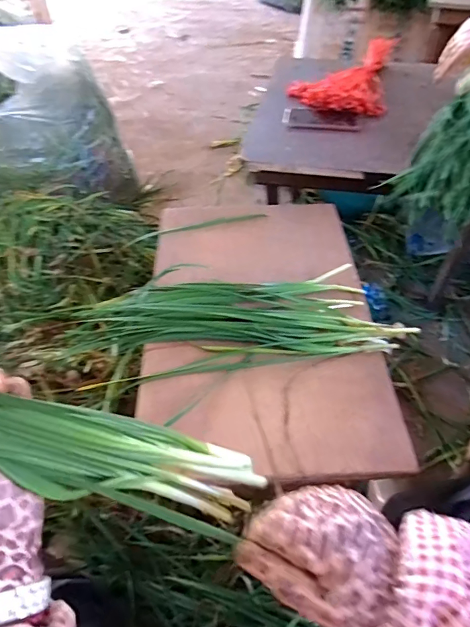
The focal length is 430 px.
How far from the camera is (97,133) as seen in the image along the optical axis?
1.28m

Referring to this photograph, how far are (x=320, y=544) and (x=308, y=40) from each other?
2.25 meters

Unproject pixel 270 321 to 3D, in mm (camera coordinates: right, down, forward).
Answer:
(53, 12, 638)

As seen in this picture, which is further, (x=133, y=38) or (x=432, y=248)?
(x=133, y=38)

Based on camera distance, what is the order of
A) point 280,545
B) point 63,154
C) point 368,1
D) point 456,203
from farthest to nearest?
point 368,1 > point 63,154 > point 456,203 > point 280,545

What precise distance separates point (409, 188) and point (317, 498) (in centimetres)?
67.8

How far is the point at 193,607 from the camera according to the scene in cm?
66.0

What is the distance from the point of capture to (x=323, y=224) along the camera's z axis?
32.47 inches

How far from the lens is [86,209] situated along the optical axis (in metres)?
1.09

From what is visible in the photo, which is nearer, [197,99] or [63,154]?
[63,154]

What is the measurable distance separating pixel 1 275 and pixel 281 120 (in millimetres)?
700

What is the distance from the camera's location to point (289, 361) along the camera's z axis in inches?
24.28

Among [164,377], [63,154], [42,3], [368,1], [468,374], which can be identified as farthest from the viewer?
[42,3]

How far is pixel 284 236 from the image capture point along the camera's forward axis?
81.5 centimetres

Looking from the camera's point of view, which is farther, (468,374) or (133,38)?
(133,38)

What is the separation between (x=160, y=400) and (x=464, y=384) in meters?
0.75

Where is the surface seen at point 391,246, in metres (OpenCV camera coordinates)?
(0.453, -0.194, 1.248)

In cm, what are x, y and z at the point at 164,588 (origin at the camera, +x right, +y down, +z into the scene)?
(-11.0, 43.1, 67.3)

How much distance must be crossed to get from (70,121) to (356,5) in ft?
4.55

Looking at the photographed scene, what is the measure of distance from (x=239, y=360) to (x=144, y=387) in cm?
13.8

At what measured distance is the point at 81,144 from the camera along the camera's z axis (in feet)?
4.02

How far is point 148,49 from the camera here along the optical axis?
2.30m

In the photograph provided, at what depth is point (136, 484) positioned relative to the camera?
0.974ft
